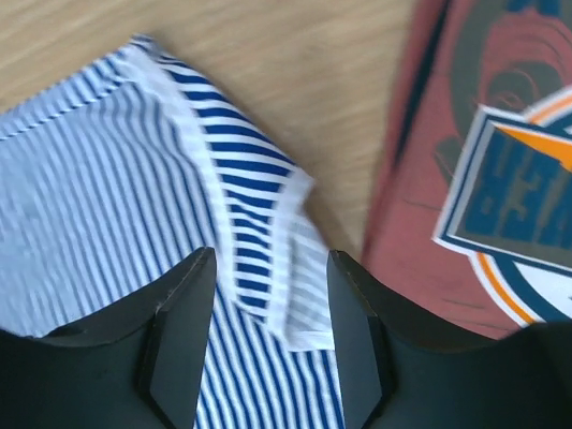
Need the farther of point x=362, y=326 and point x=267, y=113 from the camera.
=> Point x=267, y=113.
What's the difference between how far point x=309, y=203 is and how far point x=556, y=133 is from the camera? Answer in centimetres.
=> 7 cm.
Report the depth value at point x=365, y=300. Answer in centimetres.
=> 10 cm.
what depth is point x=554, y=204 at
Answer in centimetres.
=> 18 cm.
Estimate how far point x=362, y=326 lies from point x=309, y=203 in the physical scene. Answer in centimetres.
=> 16 cm.
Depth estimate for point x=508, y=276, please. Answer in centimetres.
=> 19 cm.
